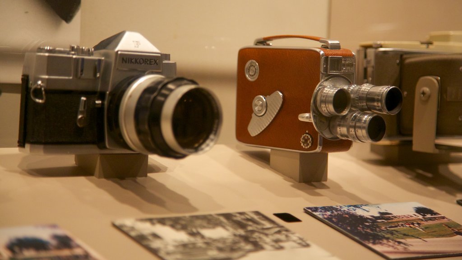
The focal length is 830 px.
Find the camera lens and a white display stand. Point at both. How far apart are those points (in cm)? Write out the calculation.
Camera lens: pixel (165, 115), depth ≈ 64.4 cm
White display stand: pixel (114, 164), depth ≈ 75.5 cm
Offset across the image ≈ 7.0 cm
Depth offset = 75.5 - 64.4 = 11.1 cm
Straight-line distance = √(offset across the image² + depth offset²) = √(7.0² + 11.1²) = 13.1 cm
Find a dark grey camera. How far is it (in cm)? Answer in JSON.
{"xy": [113, 102], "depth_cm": 71.2}
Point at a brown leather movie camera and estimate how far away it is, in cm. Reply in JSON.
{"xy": [307, 99], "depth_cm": 79.4}
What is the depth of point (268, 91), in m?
0.83
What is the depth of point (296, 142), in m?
0.81
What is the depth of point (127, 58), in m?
0.72
